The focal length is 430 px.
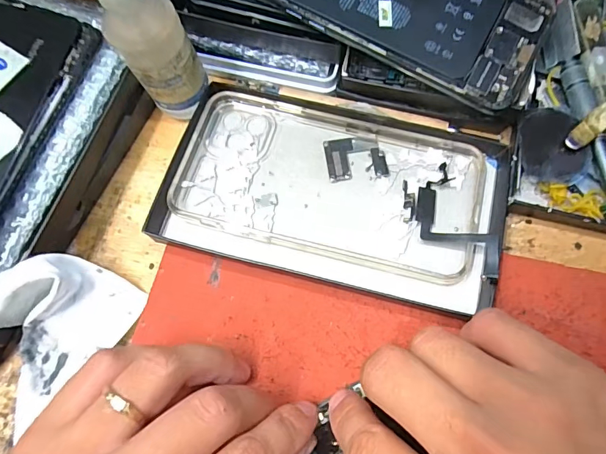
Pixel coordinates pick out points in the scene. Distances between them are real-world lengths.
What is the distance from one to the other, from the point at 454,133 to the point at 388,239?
0.073 meters

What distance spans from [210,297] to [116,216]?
0.075 m

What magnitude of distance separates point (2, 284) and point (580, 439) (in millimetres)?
232

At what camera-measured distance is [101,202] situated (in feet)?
0.841

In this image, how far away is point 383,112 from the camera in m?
0.237

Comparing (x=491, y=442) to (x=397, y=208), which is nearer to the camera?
(x=491, y=442)

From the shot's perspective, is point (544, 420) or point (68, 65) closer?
point (544, 420)

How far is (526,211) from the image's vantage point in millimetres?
227

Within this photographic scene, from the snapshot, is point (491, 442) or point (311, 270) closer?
point (491, 442)

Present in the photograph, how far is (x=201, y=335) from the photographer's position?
22.0cm

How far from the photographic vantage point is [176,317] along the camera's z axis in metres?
0.225

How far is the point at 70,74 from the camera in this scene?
0.232 m

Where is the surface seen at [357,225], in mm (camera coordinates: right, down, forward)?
(30, -1, 230)

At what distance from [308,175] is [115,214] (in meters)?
0.111

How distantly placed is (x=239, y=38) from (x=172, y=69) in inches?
2.12

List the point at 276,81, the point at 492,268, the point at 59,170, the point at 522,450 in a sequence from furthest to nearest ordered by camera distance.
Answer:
the point at 276,81 → the point at 59,170 → the point at 492,268 → the point at 522,450

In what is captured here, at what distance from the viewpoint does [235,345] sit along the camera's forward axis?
21.8cm

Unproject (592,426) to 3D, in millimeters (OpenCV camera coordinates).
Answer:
(88, 61, 123)

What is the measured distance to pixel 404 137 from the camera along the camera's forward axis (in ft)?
0.800

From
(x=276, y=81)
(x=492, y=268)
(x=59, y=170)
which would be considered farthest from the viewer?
(x=276, y=81)

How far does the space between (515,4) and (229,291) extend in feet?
0.697

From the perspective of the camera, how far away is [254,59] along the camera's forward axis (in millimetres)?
256

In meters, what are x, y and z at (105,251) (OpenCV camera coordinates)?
(-0.108, 0.014, 0.246)
